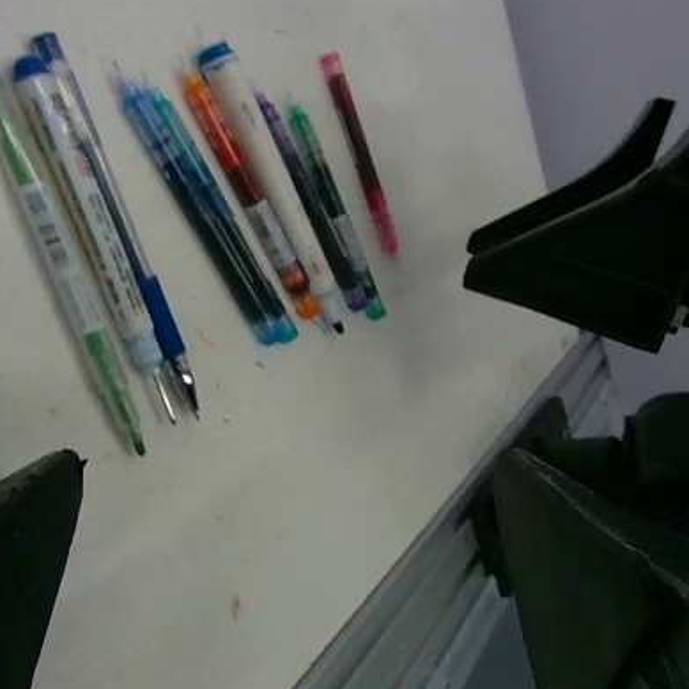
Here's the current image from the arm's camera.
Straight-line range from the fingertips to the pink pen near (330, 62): 277 mm.
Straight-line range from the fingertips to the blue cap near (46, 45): 163 mm.
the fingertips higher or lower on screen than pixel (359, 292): Lower.
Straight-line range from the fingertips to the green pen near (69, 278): 107 mm.
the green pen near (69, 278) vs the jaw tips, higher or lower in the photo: Higher.
